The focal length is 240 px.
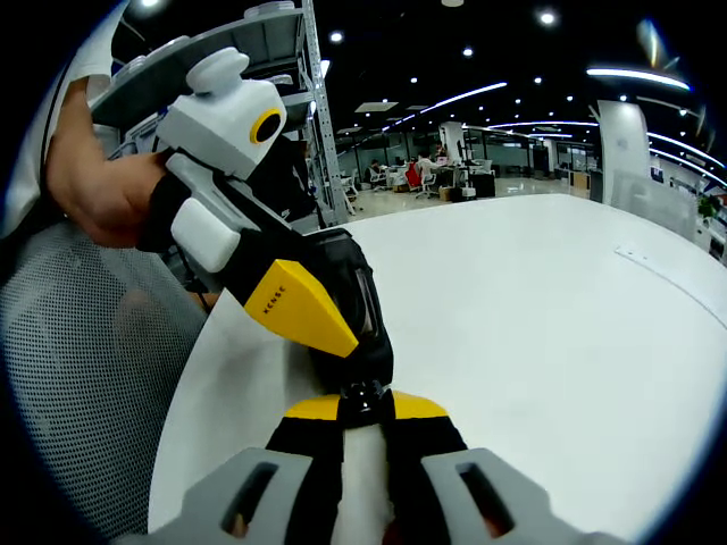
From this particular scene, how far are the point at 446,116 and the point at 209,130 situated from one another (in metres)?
6.79

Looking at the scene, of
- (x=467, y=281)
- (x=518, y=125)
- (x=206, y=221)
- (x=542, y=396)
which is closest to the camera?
(x=206, y=221)

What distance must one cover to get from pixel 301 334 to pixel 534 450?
0.412 feet

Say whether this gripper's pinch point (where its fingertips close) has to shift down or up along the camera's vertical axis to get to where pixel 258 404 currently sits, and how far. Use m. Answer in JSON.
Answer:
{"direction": "down", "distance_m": 0.019}

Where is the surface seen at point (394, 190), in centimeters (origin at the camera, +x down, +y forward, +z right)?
(-217.1, 541.7, 64.0)

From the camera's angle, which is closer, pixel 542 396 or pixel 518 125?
pixel 542 396

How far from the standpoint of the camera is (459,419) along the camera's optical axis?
0.10m

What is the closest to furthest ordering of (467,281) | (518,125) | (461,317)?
(461,317)
(467,281)
(518,125)

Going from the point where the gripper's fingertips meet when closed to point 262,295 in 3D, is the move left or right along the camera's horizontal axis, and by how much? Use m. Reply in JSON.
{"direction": "left", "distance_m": 0.044}

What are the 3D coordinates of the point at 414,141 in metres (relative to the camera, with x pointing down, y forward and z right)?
(-3.628, 5.394, 1.196)

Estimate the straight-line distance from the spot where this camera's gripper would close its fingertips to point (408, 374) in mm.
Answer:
27

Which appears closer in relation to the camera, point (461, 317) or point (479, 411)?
point (479, 411)

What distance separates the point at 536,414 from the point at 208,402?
0.695ft

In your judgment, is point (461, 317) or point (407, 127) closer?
point (461, 317)

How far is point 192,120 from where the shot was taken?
0.08m

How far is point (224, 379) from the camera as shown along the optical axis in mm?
151

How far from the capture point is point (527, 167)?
4794 mm

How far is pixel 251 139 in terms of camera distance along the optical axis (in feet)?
0.39

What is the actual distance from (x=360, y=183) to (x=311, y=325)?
6285mm

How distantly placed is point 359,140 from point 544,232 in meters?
6.29

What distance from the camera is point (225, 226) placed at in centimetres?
8.0

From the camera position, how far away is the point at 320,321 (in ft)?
0.30

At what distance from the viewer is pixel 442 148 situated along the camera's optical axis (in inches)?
195.02

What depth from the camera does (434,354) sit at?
0.15 meters

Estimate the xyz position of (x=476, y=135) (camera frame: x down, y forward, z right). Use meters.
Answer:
(-3.735, 4.877, 2.785)

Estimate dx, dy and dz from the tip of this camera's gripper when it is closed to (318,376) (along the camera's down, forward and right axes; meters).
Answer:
(0.002, 0.024, -0.037)

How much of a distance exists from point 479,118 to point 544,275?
681.8 centimetres
